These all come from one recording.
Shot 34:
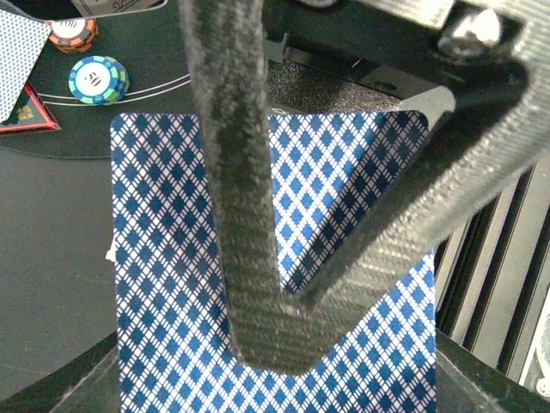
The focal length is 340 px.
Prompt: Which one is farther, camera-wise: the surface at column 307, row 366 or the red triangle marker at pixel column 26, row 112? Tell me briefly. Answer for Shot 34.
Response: The red triangle marker at pixel column 26, row 112 is further away.

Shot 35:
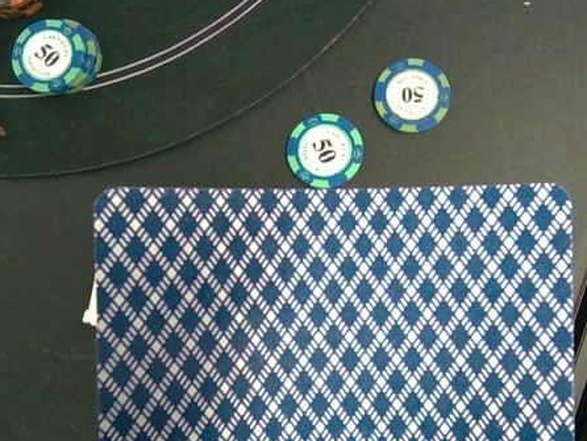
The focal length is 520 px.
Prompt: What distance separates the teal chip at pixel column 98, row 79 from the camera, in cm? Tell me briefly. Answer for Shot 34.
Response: It's roughly 26.8 centimetres from the lens.

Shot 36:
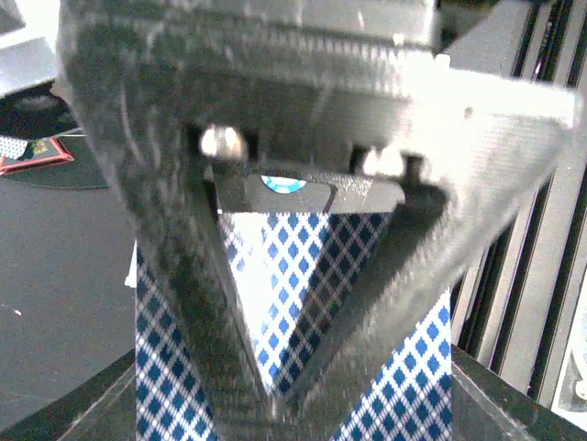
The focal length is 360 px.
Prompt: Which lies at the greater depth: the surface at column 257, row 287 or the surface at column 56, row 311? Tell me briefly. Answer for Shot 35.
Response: The farther one is the surface at column 56, row 311.

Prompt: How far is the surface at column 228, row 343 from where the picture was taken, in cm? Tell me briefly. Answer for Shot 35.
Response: About 6.3 centimetres.

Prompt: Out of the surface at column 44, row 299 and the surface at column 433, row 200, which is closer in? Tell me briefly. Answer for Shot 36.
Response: Looks like the surface at column 433, row 200.

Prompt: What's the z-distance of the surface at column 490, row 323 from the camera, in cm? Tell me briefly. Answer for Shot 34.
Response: The depth is 25.5 centimetres.

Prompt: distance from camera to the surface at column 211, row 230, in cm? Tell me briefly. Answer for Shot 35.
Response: The camera is 6.6 centimetres from the surface at column 211, row 230.

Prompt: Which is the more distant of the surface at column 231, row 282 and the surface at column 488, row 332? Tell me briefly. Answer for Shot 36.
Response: Farther: the surface at column 488, row 332

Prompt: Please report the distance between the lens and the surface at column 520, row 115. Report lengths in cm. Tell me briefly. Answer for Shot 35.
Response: Around 26.5 centimetres.

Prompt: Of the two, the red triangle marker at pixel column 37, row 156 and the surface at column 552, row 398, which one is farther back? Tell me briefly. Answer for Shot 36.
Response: The red triangle marker at pixel column 37, row 156 lies farther out.

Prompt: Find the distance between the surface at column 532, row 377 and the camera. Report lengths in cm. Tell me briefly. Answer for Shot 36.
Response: Roughly 25.9 centimetres.

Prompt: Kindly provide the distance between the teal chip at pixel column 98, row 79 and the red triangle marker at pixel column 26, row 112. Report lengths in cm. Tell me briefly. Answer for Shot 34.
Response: My estimate is 6.5 centimetres.

